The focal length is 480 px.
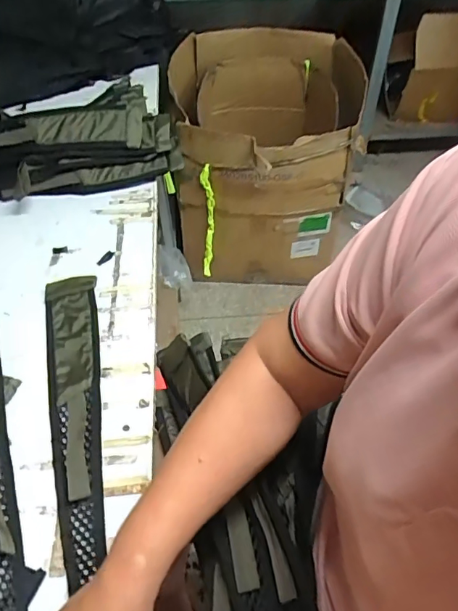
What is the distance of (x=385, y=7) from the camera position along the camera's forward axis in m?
1.60

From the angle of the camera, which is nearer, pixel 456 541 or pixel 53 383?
pixel 456 541

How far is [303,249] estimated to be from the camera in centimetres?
148.6

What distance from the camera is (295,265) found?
1582mm

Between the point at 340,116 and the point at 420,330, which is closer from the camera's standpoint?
the point at 420,330

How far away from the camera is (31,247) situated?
72.7 cm

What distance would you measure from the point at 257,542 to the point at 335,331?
9.93 inches

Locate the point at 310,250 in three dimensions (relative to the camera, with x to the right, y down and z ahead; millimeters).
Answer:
(251, -168, 1490)

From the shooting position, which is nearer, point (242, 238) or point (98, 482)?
point (98, 482)

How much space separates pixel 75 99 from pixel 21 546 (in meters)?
0.91

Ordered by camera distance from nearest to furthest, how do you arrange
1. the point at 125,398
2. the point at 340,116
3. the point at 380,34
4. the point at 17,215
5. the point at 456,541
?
the point at 456,541, the point at 125,398, the point at 17,215, the point at 340,116, the point at 380,34

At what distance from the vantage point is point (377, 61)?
1.70m

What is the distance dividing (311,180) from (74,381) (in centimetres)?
92.9

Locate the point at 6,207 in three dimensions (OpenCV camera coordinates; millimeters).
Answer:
(-354, -155, 770)

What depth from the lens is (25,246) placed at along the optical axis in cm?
72.9

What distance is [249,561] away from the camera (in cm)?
46.1

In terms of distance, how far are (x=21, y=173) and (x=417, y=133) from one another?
1.65 m

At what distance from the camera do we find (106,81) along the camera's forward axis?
1.03 meters

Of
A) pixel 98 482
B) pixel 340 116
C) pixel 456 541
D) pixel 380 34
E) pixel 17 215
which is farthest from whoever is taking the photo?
pixel 380 34

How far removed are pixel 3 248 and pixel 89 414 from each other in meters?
0.32

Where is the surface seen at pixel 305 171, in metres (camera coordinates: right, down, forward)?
(0.199, -0.348, 1.260)

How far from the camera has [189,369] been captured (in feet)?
1.85

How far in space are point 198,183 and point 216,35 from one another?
2.047 ft
